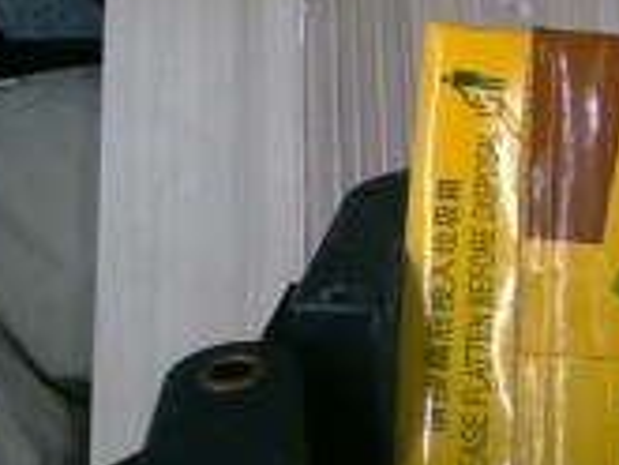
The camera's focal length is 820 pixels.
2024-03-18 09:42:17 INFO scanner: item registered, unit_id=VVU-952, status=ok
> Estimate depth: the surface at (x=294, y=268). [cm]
I'd estimate 30.7 cm.
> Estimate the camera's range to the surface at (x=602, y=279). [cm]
The depth is 6.8 cm.
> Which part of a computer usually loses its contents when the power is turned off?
The RAM, or main memory
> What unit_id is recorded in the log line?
VVU-952
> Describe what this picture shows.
A close, slightly blurry view shows a shiny yellow carton with Chinese and English disposal instructions next to dark gripper parts, over a pale wood-grain surface.
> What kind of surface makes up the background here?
It is a pale surface with a wood-like grain.
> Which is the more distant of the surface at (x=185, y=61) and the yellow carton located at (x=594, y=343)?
The surface at (x=185, y=61), by depth.
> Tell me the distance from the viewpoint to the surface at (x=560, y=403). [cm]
About 6.7 cm.
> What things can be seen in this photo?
A yellow and brown carton with printed text, dark gripper parts, a pale wood-grain surface and some greyish material at the left edge.
